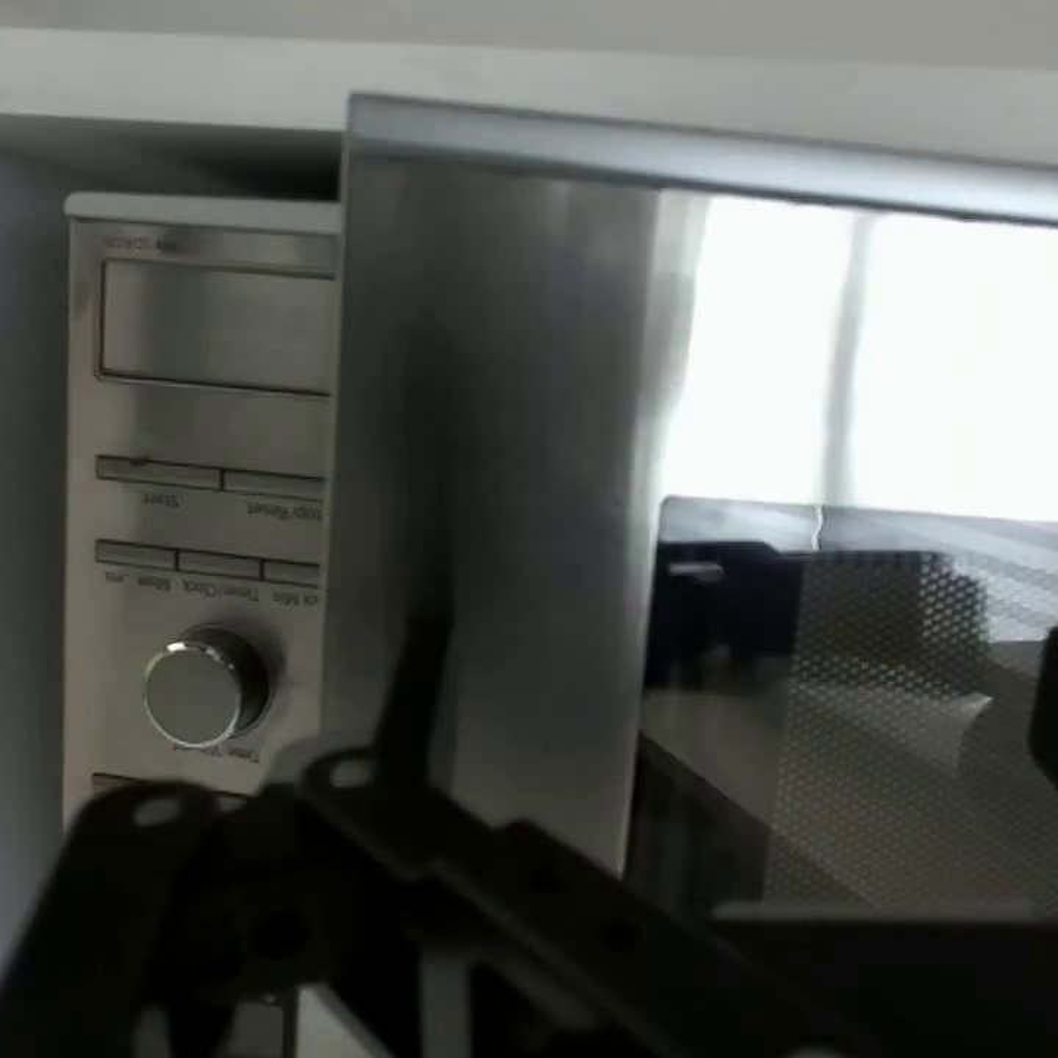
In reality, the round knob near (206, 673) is 3.1 cm wide.
